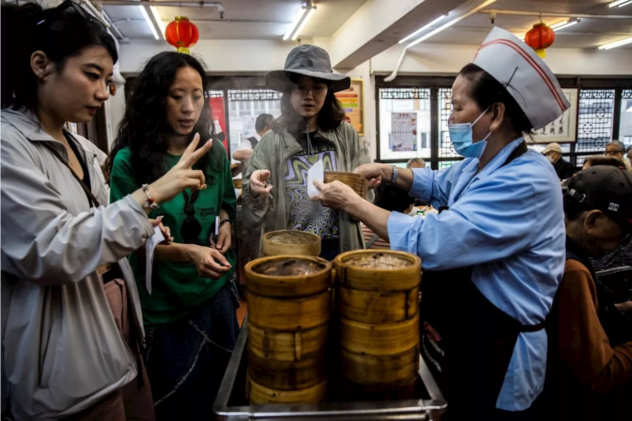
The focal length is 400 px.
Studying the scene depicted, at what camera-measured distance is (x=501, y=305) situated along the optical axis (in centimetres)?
138

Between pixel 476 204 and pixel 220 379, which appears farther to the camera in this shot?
pixel 220 379

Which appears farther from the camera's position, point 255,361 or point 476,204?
point 476,204

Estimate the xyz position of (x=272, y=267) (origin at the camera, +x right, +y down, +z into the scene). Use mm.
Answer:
(-126, 166, 1171)

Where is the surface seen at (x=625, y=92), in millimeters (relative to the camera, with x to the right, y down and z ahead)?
(7590, -2891, 9820)

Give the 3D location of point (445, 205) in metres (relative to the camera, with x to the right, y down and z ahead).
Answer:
(0.68, -0.03, 2.10)

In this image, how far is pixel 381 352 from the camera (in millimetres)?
1077

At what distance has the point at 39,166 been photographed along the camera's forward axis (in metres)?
1.21

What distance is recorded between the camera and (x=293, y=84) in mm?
2297

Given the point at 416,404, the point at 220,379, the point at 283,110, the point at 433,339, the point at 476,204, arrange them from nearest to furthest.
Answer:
the point at 416,404
the point at 476,204
the point at 433,339
the point at 220,379
the point at 283,110

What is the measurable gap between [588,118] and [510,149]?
10.3 m

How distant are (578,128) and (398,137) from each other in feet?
14.7

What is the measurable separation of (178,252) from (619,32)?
9899mm

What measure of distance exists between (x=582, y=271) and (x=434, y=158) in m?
7.98

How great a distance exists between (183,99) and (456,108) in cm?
118

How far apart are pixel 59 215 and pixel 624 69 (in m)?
12.2

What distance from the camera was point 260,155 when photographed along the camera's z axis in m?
2.24

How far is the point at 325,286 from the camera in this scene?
110 cm

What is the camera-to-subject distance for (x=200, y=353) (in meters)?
1.88

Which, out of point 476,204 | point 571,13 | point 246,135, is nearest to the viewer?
point 476,204

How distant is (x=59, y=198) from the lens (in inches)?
44.8

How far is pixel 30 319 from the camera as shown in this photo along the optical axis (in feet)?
3.83
